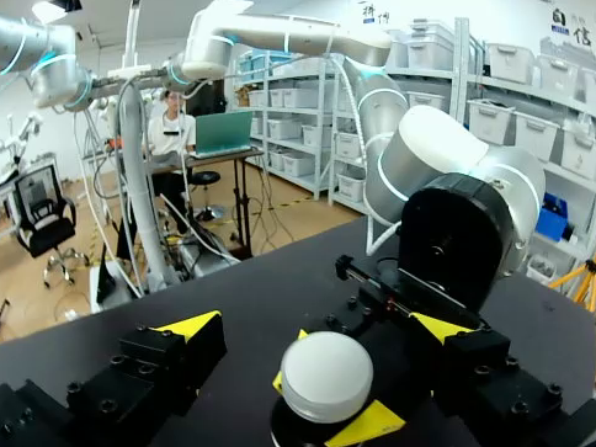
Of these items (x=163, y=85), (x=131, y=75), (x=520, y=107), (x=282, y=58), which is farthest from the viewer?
(x=282, y=58)

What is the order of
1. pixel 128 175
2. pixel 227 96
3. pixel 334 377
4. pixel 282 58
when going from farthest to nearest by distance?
pixel 227 96
pixel 282 58
pixel 128 175
pixel 334 377

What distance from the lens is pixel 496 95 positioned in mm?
1265

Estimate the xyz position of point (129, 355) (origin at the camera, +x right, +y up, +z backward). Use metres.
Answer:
(-0.056, -0.043, -0.064)

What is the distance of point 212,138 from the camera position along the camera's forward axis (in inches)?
56.22

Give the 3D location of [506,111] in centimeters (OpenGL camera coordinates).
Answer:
(118.9, 66.3, -103.2)

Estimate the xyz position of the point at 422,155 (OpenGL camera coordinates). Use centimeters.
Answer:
(13.5, 7.5, -25.2)

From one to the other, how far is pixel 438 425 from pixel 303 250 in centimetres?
41.5

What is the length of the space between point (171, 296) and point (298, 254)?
0.862 feet

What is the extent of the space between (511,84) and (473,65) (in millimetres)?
385

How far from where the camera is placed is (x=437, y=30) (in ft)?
3.819

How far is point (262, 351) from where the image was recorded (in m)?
0.312

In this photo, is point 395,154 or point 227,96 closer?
point 395,154

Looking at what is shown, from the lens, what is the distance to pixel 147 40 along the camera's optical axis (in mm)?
3323

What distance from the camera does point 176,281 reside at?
1.200m

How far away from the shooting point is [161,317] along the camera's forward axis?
0.356m

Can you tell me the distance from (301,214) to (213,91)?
316.6cm

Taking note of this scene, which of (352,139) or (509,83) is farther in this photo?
(352,139)

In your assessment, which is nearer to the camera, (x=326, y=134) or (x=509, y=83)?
(x=509, y=83)

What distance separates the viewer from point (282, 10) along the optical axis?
3024 millimetres

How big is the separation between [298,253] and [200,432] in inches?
15.28

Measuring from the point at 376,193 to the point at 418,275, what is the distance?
0.659ft

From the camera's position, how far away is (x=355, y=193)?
87.70 inches
